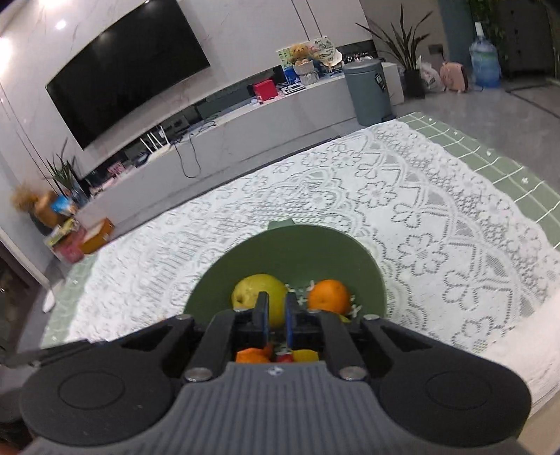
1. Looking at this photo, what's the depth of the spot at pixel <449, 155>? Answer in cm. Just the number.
39.8
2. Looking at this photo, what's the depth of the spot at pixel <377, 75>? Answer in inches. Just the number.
50.4
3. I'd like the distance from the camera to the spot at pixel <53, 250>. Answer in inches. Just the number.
69.7
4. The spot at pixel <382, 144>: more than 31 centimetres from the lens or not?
yes
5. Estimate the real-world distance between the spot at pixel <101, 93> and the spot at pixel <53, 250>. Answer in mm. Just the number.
1490
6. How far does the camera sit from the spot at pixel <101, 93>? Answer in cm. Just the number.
140.8
